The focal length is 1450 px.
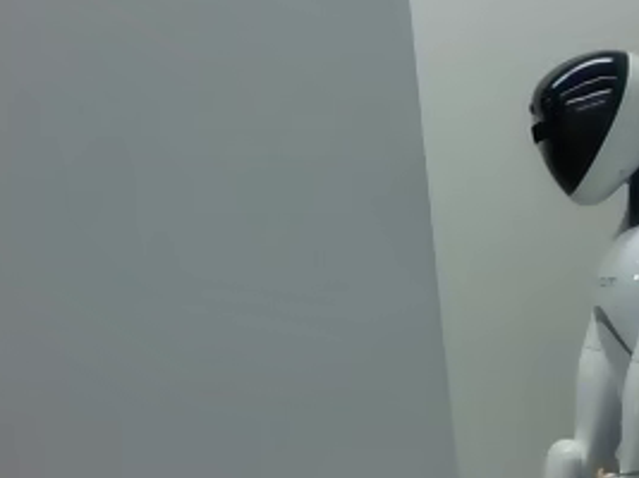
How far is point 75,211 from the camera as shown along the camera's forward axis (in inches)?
31.85

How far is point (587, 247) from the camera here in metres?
2.889

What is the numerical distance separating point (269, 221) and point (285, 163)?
0.033 m

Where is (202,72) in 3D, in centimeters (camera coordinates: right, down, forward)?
(-6.5, -9.3, 81.1)

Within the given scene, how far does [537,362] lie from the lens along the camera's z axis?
2.860m

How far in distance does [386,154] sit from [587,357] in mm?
1546

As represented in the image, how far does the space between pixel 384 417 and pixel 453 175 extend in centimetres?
209.7

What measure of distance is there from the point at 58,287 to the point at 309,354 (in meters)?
0.145

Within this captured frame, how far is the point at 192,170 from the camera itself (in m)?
0.810

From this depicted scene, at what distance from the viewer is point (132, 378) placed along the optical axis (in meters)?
0.808

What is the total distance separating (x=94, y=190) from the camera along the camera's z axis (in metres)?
0.809

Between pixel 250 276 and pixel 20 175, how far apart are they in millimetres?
141

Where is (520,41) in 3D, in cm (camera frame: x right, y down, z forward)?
(39.0, -38.7, 290.6)

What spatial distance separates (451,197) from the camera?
2879 mm

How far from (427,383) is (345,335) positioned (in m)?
0.051

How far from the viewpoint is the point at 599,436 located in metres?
2.237

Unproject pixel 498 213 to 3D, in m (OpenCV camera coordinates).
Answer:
(0.347, -0.049, 2.883)

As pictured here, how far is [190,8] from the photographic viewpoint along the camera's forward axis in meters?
0.812
